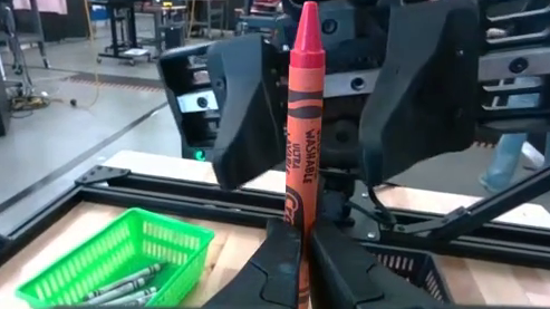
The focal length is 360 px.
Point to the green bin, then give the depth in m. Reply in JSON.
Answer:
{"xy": [117, 266], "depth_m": 0.395}

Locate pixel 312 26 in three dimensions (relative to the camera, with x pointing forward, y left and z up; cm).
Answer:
(8.4, -0.9, 2.9)

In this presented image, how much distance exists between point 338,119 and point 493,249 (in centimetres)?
38.9

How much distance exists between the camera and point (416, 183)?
100.30 inches

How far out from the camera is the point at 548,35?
141 mm

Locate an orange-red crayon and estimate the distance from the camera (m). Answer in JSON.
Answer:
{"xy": [301, 137], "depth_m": 0.086}

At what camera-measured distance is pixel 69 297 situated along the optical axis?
13.29 inches

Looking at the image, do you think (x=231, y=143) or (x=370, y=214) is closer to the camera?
(x=231, y=143)

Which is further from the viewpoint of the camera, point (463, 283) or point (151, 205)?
point (151, 205)

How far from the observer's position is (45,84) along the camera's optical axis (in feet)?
14.192

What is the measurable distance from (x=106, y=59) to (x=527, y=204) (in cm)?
598.0

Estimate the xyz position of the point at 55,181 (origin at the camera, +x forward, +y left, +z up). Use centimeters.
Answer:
(232.4, 143.9, -17.6)

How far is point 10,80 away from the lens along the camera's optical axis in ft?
12.216

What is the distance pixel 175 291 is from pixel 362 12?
0.291m

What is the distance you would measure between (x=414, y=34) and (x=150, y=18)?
663.1 cm

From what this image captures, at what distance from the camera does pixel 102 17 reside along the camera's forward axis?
18.690 feet

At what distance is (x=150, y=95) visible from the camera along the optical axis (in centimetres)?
431.8

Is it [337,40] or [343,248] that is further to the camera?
[337,40]

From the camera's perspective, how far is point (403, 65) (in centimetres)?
12.0
